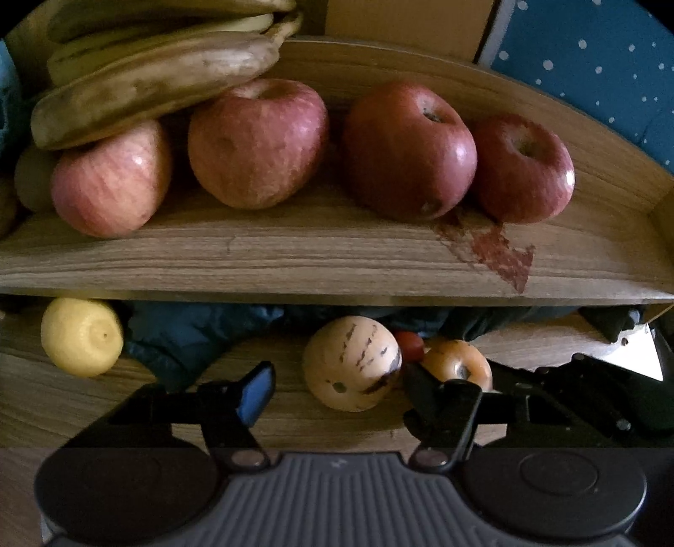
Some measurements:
From the spot near (456, 364), how far is the small red fruit near (410, 343)?
Answer:
~32 millimetres
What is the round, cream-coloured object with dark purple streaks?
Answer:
It appears to be a pepino melon.
Measure the straight-line distance from point (167, 533) to the cream striped melon near (351, 364).
Answer:
~114 millimetres
What's the distance between the yellow lemon near (82, 336) and point (266, 440)?
Answer:
~122 millimetres
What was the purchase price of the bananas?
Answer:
The photo does not show what the bananas cost.
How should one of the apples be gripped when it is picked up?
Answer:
Gently, to avoid bruising it
